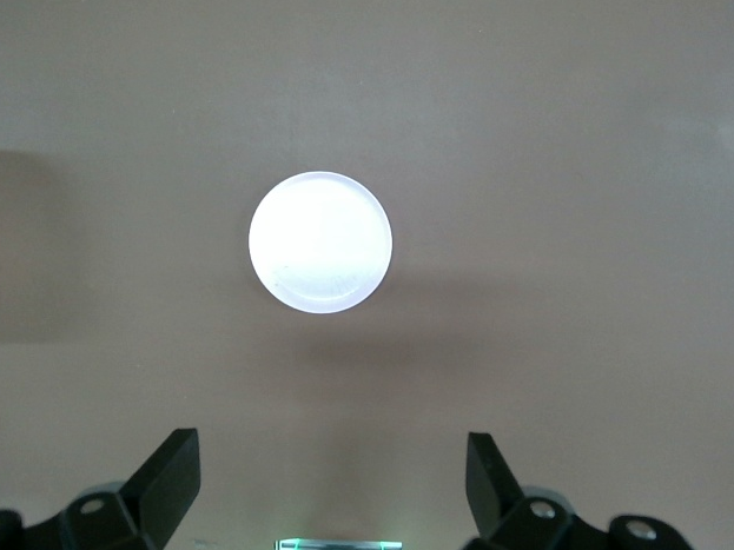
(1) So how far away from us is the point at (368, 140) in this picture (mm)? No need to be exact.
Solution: Approximately 583 millimeters.
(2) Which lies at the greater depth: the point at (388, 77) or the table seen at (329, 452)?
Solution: The table seen at (329, 452).
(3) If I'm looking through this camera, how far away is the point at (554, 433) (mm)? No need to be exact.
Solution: Approximately 663 millimeters.
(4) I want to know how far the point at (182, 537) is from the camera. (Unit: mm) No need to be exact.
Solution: Approximately 692 millimeters.
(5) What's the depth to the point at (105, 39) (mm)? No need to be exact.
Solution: Approximately 558 millimeters.
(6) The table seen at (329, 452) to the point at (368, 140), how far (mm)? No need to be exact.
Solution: Approximately 445 millimeters.
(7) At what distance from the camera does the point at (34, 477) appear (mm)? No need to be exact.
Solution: Approximately 671 millimeters.
